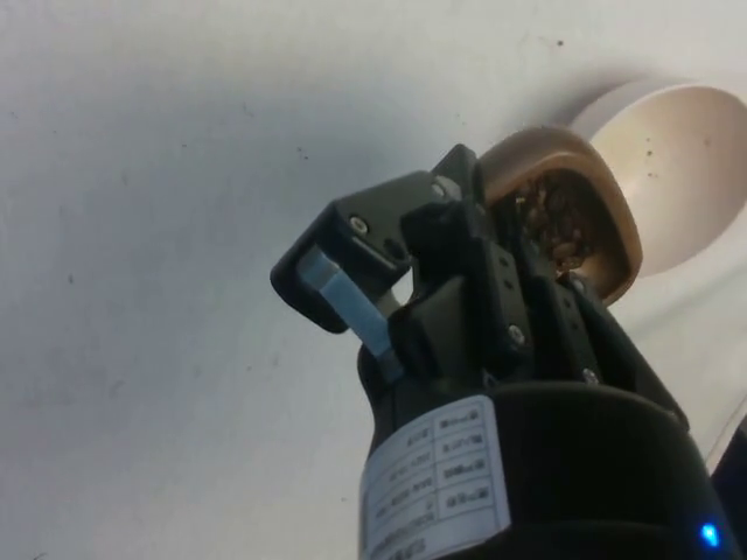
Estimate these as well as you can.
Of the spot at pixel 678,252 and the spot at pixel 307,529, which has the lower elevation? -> The spot at pixel 307,529
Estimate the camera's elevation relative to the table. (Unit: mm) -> 361mm
